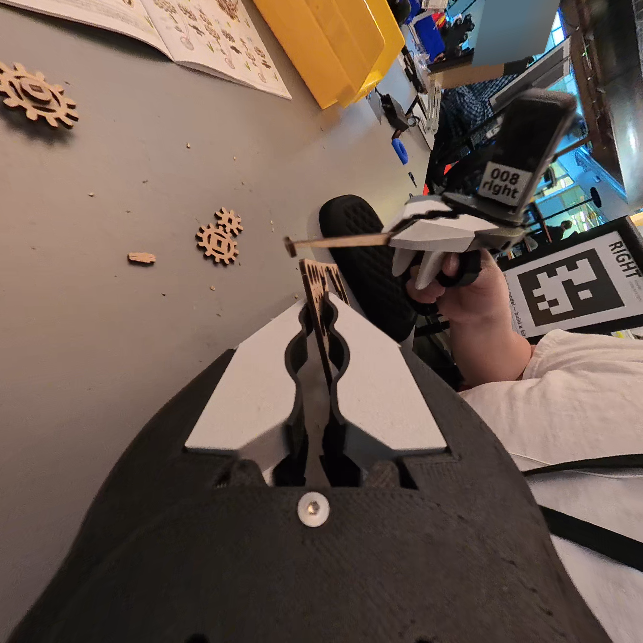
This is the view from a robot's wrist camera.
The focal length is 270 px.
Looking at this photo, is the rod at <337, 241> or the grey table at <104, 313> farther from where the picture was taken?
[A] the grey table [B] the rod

[B] the rod

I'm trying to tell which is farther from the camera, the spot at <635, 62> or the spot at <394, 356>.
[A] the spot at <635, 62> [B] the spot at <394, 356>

[A] the spot at <635, 62>

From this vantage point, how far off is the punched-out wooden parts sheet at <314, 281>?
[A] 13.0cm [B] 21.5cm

[A] 13.0cm

